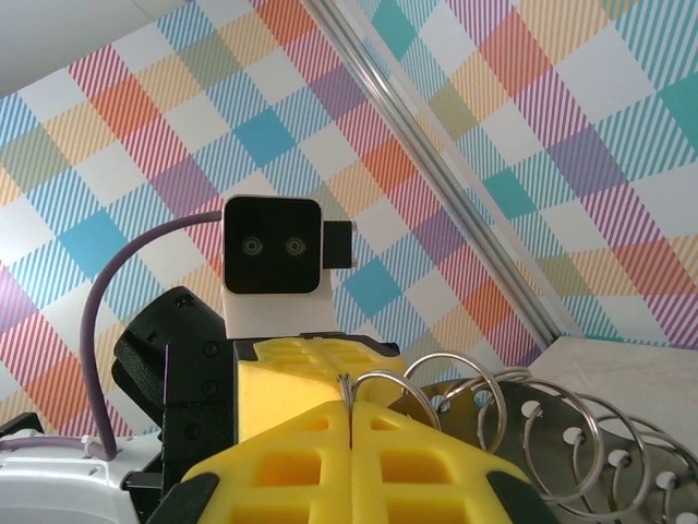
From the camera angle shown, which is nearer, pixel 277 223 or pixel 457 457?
pixel 457 457

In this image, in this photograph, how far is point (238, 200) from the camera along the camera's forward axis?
6.90 inches

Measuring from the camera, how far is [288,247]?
0.599 feet

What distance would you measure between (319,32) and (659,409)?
84.2 cm

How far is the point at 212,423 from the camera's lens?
0.530ft

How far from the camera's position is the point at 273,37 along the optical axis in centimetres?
82.4

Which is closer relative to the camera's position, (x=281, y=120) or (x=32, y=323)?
(x=32, y=323)

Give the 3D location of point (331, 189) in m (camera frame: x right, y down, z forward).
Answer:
(-0.025, -0.142, 0.822)

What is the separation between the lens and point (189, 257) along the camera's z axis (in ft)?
2.479

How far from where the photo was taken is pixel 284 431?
7.7 centimetres

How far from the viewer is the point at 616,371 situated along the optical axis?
0.644 meters

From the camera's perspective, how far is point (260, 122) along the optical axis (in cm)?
80.4

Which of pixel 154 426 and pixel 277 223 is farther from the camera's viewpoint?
pixel 154 426

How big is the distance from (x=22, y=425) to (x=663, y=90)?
71.3 centimetres

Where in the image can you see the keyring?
[573, 442]

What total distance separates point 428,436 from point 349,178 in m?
0.783

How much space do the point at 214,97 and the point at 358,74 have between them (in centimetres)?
28.3

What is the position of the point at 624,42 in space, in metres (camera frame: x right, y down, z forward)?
(0.296, -0.234, 0.448)
